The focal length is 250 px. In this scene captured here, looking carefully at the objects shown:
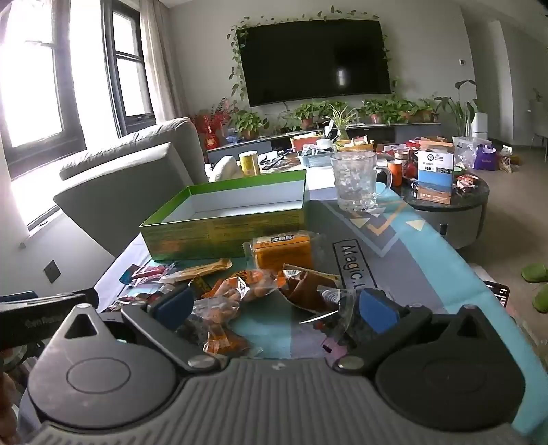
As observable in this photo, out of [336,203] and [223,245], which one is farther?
[336,203]

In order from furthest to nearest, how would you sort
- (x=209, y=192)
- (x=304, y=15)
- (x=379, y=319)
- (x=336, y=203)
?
(x=304, y=15), (x=209, y=192), (x=336, y=203), (x=379, y=319)

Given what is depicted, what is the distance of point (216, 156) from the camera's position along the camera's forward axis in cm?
259.4

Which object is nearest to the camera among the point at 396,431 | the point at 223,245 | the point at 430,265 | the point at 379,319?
the point at 396,431

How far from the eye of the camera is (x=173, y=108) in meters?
2.251

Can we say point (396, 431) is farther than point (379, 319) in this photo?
No

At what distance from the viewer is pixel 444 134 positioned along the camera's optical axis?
8.312ft

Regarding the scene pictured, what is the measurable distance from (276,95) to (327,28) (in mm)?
988

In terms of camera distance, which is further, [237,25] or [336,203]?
[237,25]

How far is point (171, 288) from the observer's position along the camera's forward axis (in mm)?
318

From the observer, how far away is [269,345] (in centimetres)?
23.1

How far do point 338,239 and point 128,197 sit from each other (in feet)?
2.314

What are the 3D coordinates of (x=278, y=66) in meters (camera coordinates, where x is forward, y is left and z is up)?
(2.317, -0.018, 1.710)

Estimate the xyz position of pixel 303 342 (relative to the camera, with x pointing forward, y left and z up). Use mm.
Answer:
(227, -26, -109)

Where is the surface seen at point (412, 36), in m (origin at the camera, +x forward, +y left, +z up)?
(2.075, -1.624, 2.294)

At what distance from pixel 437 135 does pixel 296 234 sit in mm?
3059

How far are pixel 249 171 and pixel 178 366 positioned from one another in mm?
1163

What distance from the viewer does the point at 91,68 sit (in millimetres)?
1287

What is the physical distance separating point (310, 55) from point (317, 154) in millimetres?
1890

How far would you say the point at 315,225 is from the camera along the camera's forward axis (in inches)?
17.36

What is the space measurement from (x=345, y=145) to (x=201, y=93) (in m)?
2.031

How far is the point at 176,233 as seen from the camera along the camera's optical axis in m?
0.383

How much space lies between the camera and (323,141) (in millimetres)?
1265
